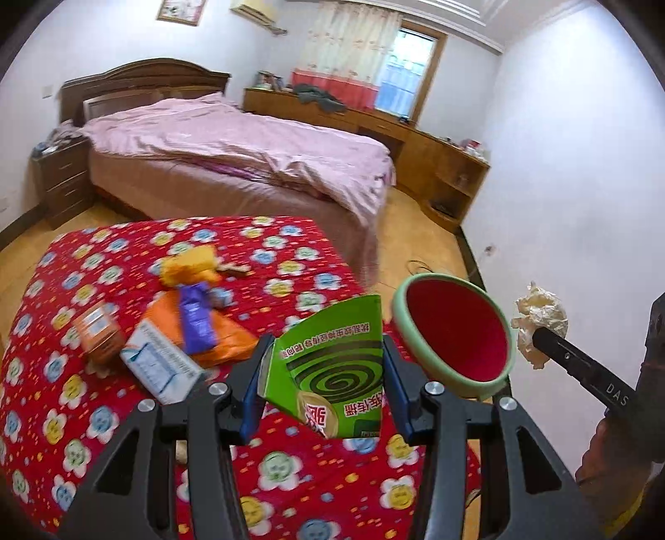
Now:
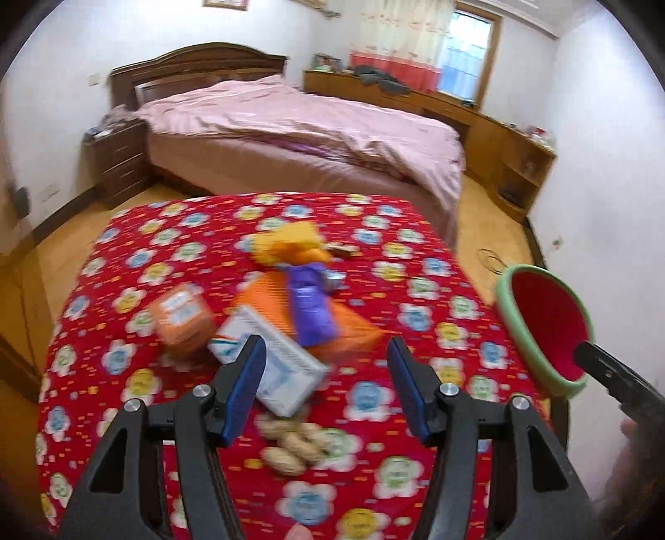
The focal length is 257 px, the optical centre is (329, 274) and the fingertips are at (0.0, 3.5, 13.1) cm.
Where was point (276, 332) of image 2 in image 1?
[166, 341]
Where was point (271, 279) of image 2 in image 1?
[169, 298]
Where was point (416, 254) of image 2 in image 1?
[309, 270]
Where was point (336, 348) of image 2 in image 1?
[221, 356]
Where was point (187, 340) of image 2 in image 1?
[98, 349]
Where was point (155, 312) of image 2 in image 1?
[80, 328]
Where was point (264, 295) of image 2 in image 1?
[162, 312]
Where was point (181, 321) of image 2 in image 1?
[96, 333]
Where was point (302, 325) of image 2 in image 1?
[188, 336]
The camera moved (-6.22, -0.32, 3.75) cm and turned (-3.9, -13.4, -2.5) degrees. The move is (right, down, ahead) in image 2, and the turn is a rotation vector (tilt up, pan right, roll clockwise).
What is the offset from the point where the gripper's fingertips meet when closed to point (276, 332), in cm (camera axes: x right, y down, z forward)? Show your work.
In image 1: (166, 341)
Lens distortion: too large to triangulate
Depth ≈ 19.2 cm
Right of the camera ≈ -4.1 cm
Down from the camera ≈ 4.5 cm
From the fingertips = (right, down, depth) − fingertips = (-4.1, 4.5, 19.2) − (0.0, 3.5, 13.1) = (-4.1, 1.0, 6.1) cm
Would closing now pinch that exact spot? no
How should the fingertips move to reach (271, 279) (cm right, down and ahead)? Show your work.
In image 1: (169, 298)
Lens distortion: too large to triangulate
Depth ≈ 24.8 cm
Right of the camera = (x − centre x) × depth / focal length = (271 − 329) × 24.8 / 257 = -5.6 cm
Down from the camera = (y − centre y) × depth / focal length = (279 − 274) × 24.8 / 257 = 0.5 cm
From the fingertips = (right, down, depth) − fingertips = (-5.6, 0.5, 24.8) − (0.0, 3.5, 13.1) = (-5.6, -3.0, 11.7) cm
Would closing now pinch that exact spot? no
